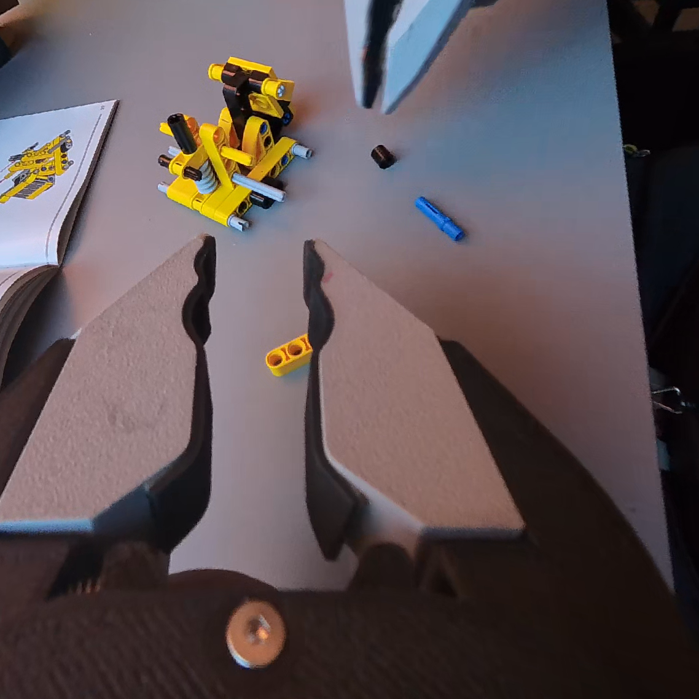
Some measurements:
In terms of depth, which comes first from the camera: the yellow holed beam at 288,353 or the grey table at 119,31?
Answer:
yellow holed beam
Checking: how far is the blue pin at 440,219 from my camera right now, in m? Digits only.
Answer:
0.197
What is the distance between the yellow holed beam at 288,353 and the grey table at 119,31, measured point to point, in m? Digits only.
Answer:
0.282
